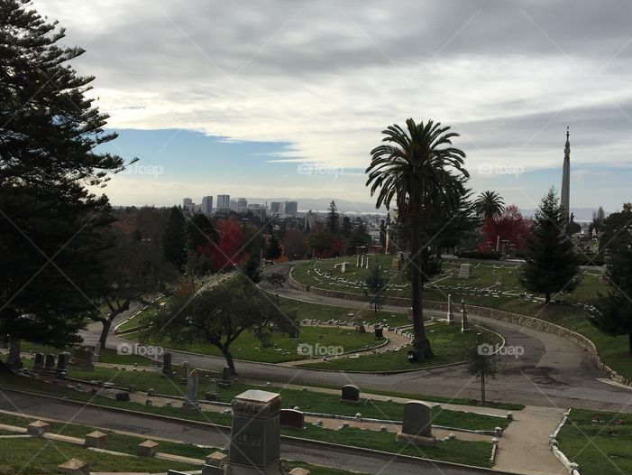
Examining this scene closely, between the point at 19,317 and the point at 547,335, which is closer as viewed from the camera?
the point at 19,317

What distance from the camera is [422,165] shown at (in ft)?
99.4

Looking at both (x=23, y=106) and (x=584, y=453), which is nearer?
(x=584, y=453)

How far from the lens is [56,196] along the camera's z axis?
20.8 metres

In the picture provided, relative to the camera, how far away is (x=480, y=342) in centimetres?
2550

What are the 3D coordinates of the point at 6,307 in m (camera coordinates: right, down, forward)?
(-10.86, 2.45, 19.81)

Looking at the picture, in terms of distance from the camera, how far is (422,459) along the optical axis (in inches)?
584

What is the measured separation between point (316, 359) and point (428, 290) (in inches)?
881

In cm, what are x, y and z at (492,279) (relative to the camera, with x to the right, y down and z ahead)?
(1653, 392, 5387)

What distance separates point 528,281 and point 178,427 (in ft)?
107

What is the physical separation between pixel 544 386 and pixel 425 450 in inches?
490

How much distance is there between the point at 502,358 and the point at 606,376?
18.8 feet

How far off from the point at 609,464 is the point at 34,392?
16.7 meters

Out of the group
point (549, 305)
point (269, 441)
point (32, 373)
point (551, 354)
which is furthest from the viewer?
point (549, 305)

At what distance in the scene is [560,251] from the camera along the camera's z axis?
134 feet

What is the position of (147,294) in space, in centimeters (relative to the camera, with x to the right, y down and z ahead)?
(-1273, 432, 4279)

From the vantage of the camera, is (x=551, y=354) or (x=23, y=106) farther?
(x=551, y=354)

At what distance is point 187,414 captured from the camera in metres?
17.5

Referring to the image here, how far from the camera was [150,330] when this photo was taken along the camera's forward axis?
30123 mm

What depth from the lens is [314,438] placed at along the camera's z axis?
16.0 meters

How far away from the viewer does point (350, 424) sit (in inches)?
746

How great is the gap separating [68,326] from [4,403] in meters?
5.33

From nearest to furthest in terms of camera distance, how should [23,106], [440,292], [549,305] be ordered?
[23,106], [549,305], [440,292]
